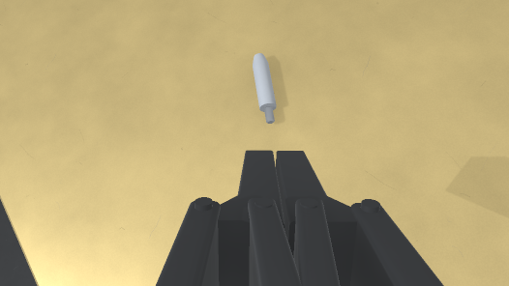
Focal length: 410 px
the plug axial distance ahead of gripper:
13 centimetres
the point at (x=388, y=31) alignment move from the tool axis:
right 9 centimetres and up 4 centimetres
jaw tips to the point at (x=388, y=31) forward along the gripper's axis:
15 centimetres
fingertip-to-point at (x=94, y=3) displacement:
left 14 centimetres, up 6 centimetres and forward 23 centimetres
